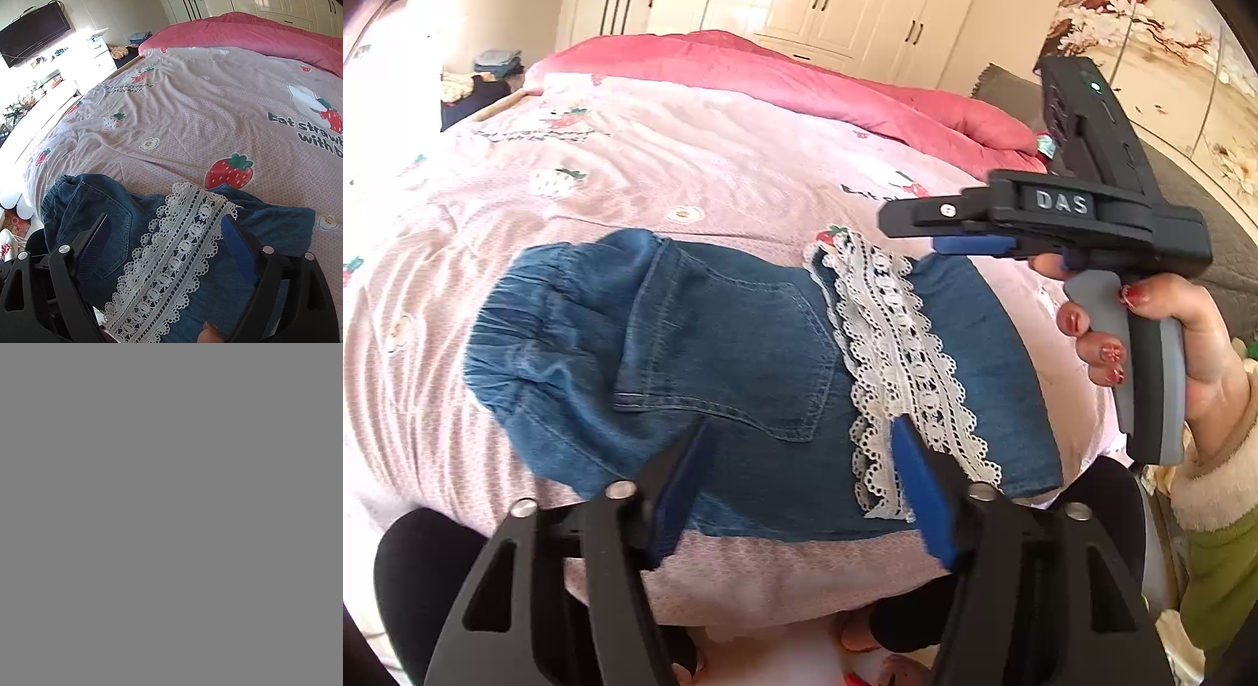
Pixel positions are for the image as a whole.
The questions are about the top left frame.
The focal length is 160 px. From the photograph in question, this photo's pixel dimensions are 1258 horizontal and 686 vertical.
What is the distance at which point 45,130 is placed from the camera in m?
0.963

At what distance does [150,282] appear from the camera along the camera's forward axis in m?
0.130

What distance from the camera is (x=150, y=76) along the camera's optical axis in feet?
1.613

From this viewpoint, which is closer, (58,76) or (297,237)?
(297,237)

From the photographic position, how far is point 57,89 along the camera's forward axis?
1014mm

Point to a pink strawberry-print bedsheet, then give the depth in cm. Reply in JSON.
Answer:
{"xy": [194, 119], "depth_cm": 29.1}

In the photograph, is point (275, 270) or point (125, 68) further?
point (125, 68)

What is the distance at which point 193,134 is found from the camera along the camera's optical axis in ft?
0.884

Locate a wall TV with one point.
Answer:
(31, 34)

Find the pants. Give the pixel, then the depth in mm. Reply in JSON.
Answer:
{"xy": [116, 203], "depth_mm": 197}

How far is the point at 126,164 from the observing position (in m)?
0.274

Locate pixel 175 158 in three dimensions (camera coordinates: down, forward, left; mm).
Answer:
(-21, 254, -6)

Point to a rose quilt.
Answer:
[273, 34]

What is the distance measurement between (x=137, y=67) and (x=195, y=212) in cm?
72.1

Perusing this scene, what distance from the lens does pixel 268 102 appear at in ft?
0.861

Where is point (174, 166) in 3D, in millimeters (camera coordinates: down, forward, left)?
(-7, 240, -4)

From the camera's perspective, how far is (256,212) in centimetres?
14.1

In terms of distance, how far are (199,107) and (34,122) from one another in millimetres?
1335

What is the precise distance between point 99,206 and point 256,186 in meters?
0.208

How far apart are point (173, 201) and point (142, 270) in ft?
0.264

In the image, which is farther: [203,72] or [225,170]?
[203,72]
